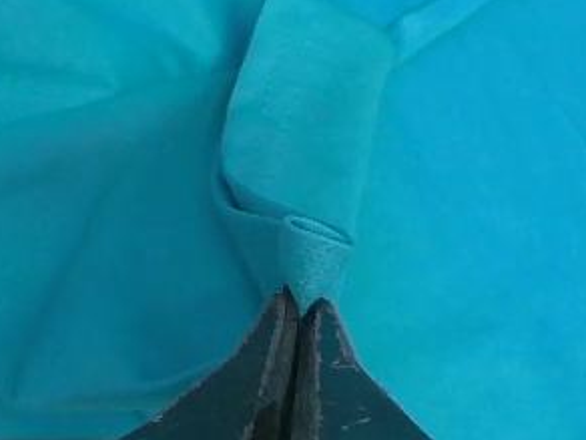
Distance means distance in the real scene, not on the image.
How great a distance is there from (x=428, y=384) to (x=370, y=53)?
0.11 m

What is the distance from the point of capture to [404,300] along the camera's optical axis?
0.873 ft

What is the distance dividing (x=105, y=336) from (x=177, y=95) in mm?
69

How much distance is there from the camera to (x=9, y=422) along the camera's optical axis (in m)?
0.20

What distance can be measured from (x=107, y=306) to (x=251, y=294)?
40mm

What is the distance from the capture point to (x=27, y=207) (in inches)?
8.02

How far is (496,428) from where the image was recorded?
0.920ft

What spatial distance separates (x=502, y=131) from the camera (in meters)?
0.29

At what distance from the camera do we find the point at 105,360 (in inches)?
8.30

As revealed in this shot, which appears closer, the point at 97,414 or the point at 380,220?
the point at 97,414

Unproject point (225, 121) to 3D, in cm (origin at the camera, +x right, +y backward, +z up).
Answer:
(-1.9, -22.3, 2.8)

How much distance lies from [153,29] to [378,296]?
0.11 metres

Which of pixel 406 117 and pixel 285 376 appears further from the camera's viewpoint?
pixel 406 117

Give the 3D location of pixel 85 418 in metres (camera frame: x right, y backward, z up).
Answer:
(-0.054, -0.210, -0.052)

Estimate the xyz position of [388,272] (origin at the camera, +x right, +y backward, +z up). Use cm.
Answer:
(3.2, -26.4, -1.8)

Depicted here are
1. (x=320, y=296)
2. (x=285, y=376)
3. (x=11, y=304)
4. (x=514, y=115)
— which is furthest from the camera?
(x=514, y=115)

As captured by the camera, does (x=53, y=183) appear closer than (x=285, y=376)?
No

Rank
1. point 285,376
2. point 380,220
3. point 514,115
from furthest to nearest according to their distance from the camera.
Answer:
point 514,115 → point 380,220 → point 285,376

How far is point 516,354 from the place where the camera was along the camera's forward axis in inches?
11.33

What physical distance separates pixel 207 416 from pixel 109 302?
0.13 metres

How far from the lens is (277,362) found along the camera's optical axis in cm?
10.8

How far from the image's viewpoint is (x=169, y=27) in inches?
8.73

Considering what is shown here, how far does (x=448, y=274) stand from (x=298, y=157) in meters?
0.08
